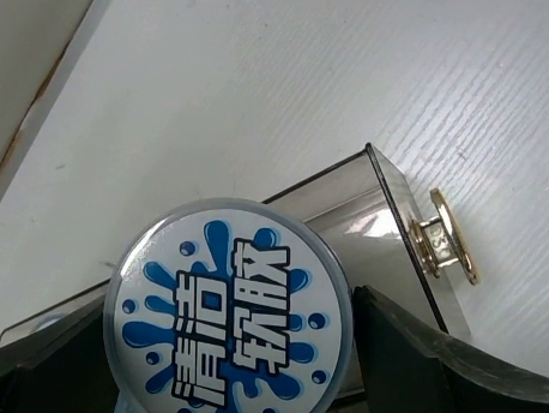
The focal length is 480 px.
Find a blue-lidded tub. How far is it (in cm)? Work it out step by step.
Location: (228, 311)
Endpoints: (104, 327), (351, 327)
Size in the image = 351 - 104 = 247 px
Physical size ≈ 6.3 cm
Distance = focal length * physical size / size in the image = 480 * 6.3 / 247 = 12.2 cm
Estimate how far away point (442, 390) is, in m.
0.079
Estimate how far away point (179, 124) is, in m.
0.283
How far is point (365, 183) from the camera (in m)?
0.166
